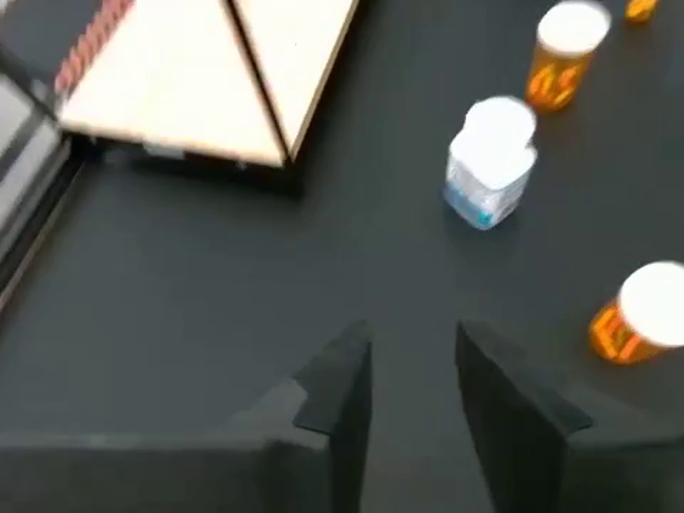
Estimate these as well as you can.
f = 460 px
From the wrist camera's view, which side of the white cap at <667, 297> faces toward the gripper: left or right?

left

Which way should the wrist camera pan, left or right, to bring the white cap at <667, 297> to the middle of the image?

right

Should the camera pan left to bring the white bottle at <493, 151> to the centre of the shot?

no

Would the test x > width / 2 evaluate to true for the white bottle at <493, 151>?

yes

